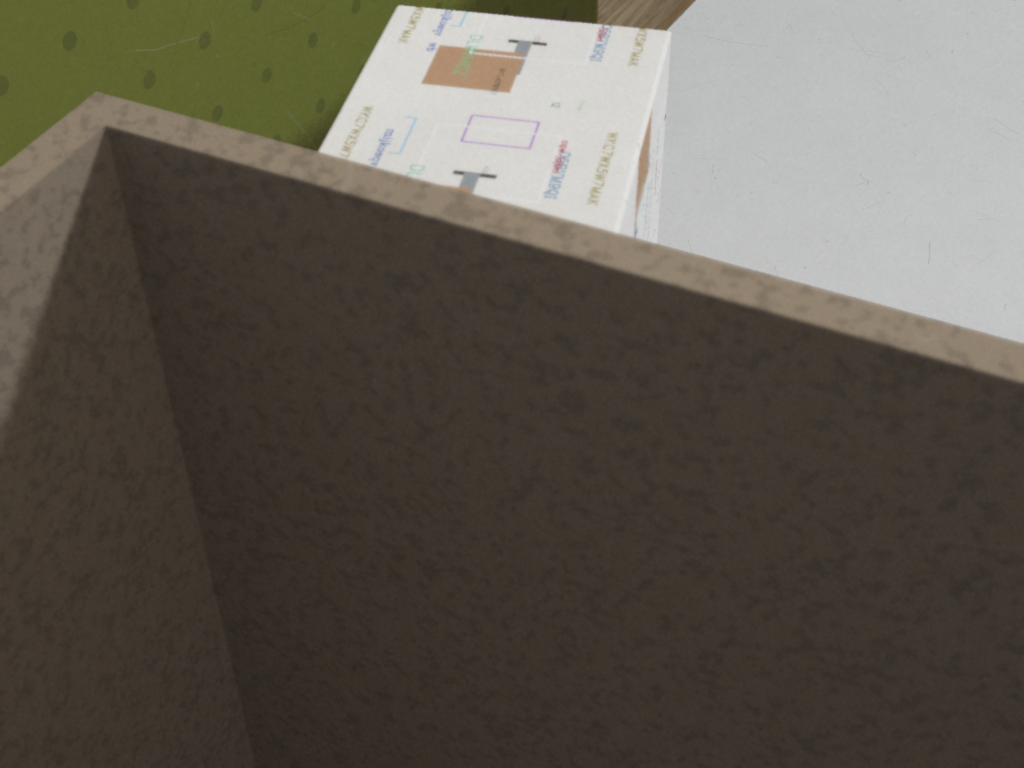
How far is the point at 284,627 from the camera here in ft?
1.064

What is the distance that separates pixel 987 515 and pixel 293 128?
80.1 cm

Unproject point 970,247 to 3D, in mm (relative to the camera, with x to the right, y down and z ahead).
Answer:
(178, -53, 575)

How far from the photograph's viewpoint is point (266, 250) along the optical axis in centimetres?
24.7

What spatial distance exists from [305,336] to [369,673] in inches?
3.76

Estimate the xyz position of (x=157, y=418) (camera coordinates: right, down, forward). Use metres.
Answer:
(-0.069, 0.007, 0.286)

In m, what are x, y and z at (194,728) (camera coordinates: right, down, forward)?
(-0.073, 0.079, 0.338)

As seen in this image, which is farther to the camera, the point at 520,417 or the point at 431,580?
the point at 431,580

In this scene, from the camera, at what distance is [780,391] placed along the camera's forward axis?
0.217m

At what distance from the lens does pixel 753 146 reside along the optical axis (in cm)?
62.8

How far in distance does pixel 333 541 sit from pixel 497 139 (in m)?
0.087

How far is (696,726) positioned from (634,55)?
14.1 cm

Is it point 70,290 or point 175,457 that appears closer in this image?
point 70,290

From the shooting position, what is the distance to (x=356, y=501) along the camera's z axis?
282 mm

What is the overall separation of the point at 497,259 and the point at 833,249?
0.374 m

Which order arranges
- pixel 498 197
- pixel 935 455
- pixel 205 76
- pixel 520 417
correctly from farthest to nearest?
1. pixel 205 76
2. pixel 498 197
3. pixel 520 417
4. pixel 935 455

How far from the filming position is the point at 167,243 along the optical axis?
258mm

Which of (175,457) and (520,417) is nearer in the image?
(520,417)

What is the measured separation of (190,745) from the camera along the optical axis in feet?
1.111

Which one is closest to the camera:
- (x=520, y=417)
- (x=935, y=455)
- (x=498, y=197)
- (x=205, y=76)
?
(x=935, y=455)

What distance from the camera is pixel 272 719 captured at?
0.355 metres

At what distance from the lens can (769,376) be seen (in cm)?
21.6
